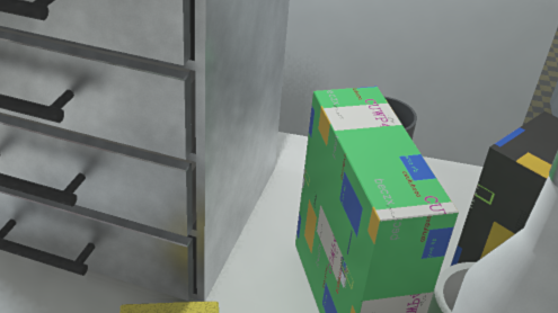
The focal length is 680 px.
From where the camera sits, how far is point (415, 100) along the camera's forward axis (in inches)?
44.35

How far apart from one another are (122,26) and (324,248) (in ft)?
0.889

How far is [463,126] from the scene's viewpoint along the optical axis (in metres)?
1.137

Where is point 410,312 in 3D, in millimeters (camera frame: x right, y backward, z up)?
(106, -557, -126)

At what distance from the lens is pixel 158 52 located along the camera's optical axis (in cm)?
48.7

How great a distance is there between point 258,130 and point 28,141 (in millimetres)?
230

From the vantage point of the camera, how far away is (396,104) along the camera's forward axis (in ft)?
2.696

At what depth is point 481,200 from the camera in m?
0.646

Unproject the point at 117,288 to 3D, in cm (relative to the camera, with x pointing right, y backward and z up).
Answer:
(-15.9, -66.1, -13.0)

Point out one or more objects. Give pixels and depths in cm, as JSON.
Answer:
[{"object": "box", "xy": [370, 231], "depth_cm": 50.2}]

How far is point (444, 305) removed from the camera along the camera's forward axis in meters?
0.614

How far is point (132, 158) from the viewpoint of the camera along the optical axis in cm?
55.7

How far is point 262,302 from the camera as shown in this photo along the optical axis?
662mm

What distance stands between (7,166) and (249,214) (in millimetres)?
265
